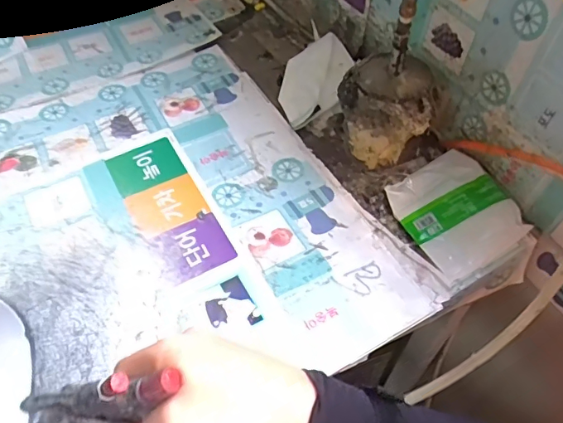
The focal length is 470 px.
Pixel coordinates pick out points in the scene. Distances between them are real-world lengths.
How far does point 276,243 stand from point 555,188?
1.012 feet

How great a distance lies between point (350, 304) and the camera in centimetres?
48.1

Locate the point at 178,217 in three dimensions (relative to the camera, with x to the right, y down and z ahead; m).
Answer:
(-0.121, 0.007, 0.551)

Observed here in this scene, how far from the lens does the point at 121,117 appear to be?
659 millimetres

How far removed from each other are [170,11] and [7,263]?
0.526 meters

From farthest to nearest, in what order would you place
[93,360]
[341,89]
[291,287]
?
1. [341,89]
2. [291,287]
3. [93,360]

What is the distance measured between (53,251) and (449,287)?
43.4cm

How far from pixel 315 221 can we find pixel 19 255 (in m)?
0.336

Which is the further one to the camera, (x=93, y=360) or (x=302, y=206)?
(x=302, y=206)

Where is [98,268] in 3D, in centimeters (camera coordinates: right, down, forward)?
(-19.8, 6.2, 50.9)

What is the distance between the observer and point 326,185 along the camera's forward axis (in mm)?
578

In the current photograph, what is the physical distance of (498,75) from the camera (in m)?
0.510

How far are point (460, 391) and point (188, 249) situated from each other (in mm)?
577

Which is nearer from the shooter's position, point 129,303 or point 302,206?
point 129,303

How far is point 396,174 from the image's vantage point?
22.87 inches

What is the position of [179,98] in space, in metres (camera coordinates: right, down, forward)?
(-0.149, -0.165, 0.683)

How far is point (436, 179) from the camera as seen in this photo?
0.550m

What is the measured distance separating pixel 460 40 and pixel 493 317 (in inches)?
16.08

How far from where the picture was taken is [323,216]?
550mm

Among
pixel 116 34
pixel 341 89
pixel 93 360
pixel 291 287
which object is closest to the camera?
pixel 93 360

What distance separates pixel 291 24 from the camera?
0.796 metres

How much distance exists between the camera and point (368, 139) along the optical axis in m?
0.555
